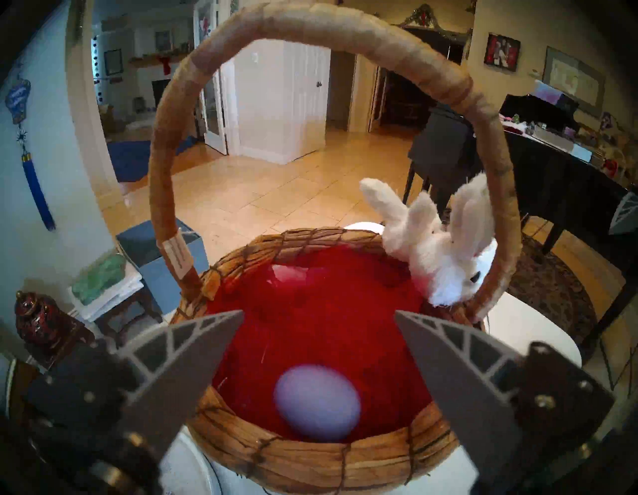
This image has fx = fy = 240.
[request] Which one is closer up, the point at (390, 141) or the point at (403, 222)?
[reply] the point at (403, 222)
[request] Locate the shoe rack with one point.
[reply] no shoe rack in view
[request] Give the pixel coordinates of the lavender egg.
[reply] (317, 403)
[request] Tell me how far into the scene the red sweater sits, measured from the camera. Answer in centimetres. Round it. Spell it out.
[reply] no red sweater in this image
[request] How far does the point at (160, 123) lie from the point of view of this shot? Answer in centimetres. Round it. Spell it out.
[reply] ten centimetres
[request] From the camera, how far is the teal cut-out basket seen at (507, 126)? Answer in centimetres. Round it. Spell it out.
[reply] not in this picture
